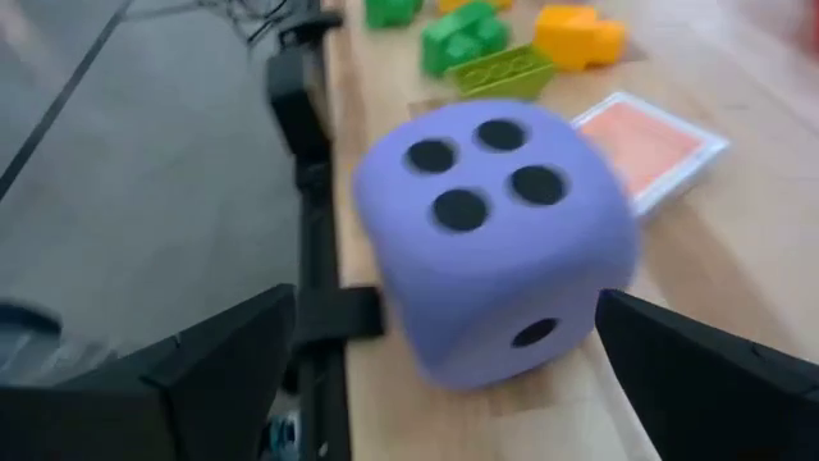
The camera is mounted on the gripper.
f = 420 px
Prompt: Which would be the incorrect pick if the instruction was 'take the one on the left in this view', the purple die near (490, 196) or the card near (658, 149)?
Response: The card

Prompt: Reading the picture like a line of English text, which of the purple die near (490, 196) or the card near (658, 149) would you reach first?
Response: The purple die

